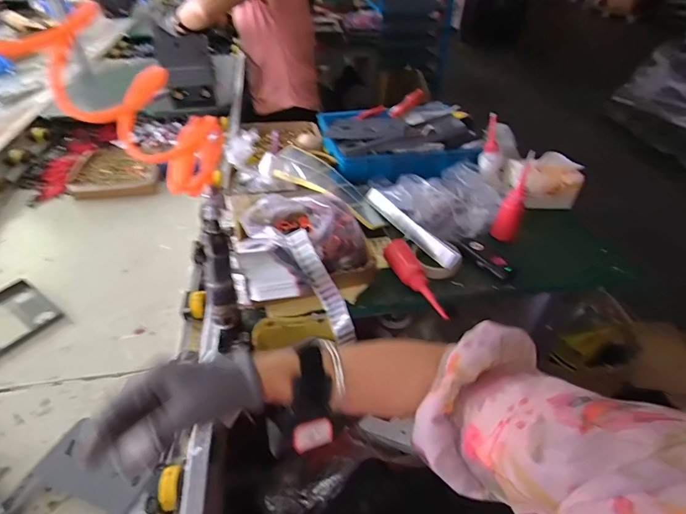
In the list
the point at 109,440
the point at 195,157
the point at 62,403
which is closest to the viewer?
the point at 109,440

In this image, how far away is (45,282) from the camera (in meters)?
0.76

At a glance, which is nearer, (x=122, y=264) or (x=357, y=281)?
(x=357, y=281)

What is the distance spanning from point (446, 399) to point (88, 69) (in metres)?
1.87

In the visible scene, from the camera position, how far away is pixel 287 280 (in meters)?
0.56

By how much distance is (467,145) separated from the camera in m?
0.92

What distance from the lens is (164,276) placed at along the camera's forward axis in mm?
790

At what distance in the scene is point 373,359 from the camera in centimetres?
36.8

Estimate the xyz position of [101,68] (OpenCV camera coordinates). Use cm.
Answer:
(-95.9, -74.7, 152.6)

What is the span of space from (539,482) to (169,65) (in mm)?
1374

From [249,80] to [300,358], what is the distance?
1325mm

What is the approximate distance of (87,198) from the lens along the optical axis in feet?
3.18

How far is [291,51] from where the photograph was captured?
1.25m

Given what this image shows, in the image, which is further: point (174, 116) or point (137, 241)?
point (174, 116)

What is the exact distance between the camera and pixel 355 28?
1971 millimetres

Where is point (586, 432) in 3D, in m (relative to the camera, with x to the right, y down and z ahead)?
(0.143, 0.103, 0.226)

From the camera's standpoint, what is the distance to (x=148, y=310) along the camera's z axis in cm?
72.4

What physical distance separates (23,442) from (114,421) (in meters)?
0.40

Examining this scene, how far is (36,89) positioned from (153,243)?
91.5cm

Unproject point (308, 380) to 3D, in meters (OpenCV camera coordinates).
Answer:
(-0.031, 0.110, 0.344)

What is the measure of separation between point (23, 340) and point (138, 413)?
1.794ft

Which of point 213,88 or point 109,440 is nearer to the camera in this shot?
point 109,440

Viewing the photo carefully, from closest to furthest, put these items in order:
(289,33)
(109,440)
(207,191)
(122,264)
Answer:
1. (109,440)
2. (207,191)
3. (122,264)
4. (289,33)
